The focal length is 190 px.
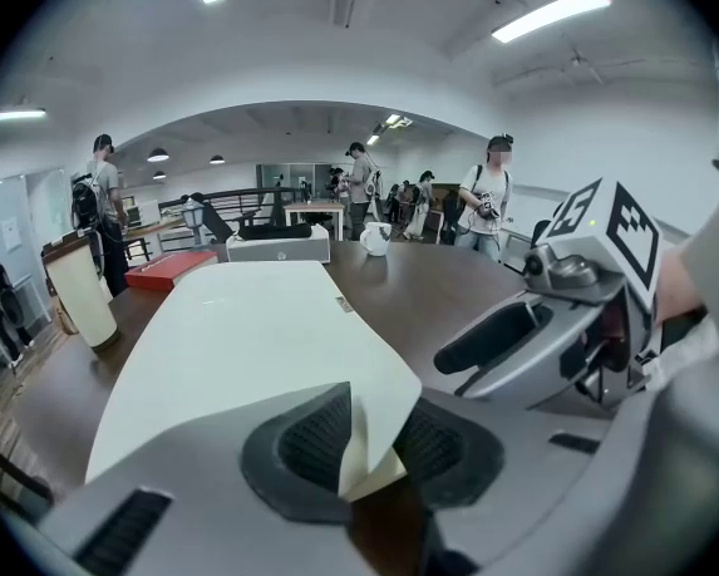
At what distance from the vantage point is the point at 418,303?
339mm

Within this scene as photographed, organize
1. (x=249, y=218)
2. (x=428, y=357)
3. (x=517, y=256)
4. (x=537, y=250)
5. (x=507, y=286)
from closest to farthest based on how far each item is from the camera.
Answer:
(x=537, y=250)
(x=428, y=357)
(x=507, y=286)
(x=249, y=218)
(x=517, y=256)

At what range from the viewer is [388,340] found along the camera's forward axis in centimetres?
24.9

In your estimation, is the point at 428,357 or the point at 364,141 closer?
the point at 428,357

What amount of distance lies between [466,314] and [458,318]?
25 mm

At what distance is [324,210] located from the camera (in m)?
2.320

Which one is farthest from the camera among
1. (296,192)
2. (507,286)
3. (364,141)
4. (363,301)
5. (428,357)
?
(364,141)

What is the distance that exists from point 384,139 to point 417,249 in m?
5.478

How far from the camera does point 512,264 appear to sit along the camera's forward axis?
2.330 metres

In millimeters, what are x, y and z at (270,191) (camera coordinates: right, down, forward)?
(-1242, -1341, 2336)

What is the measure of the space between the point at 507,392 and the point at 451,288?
35.9 centimetres

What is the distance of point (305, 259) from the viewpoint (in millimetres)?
463

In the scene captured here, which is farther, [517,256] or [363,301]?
[517,256]

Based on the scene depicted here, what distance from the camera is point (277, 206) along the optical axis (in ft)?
7.870

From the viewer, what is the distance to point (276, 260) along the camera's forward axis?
43.4cm

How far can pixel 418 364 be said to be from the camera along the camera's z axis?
21.3 centimetres

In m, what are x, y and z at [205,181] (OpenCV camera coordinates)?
(-4.328, -2.977, 4.053)

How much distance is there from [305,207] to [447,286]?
2.345 m

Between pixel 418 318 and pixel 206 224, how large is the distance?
213.5 centimetres

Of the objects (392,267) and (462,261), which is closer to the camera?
(392,267)

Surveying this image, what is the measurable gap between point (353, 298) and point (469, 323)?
0.685 feet

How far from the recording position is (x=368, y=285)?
391 mm

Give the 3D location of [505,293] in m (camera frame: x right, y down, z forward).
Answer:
(0.358, 0.012, 0.395)
